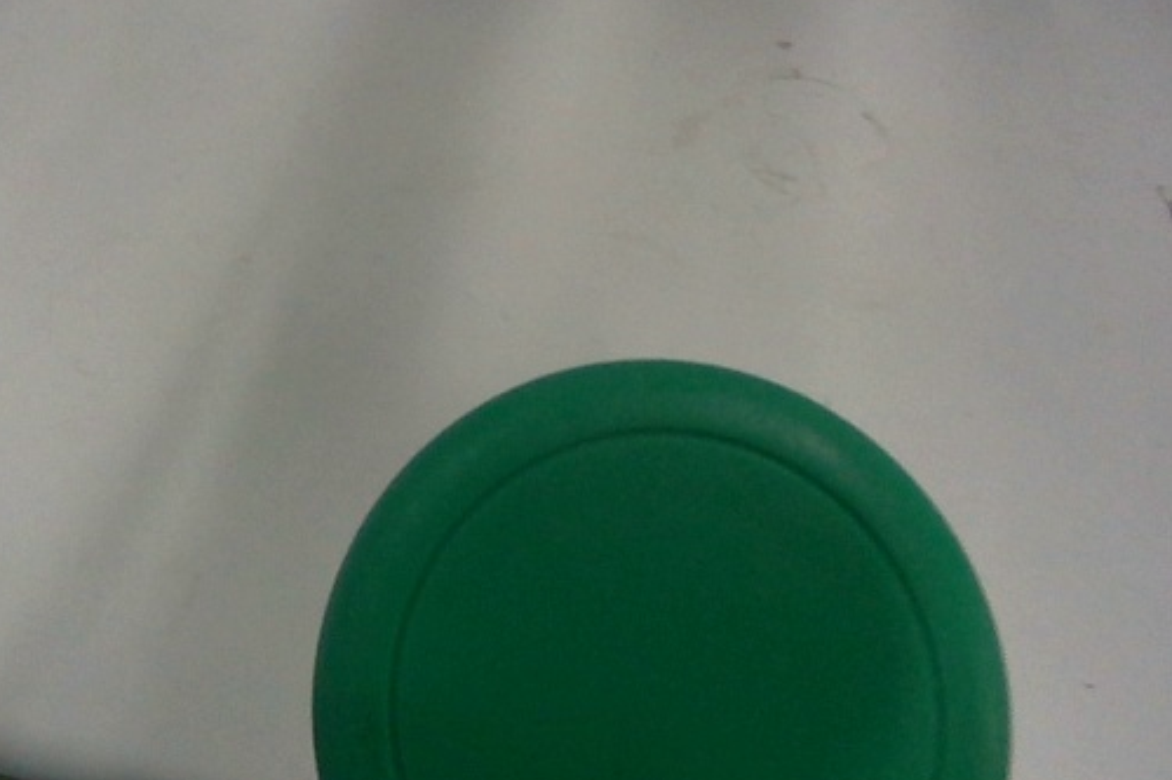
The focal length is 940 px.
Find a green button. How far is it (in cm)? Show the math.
Position in the image: (658, 701)
Edge pixels: (318, 663), (999, 663)
Size in pixels = 999 - 318 = 681 px
Real size ≈ 4.6 cm
Depth = focal length · real size / size in pixels = 940 · 4.6 / 681 = 6.3 cm
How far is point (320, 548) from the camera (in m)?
0.253
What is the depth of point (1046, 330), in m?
0.303
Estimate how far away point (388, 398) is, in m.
0.276
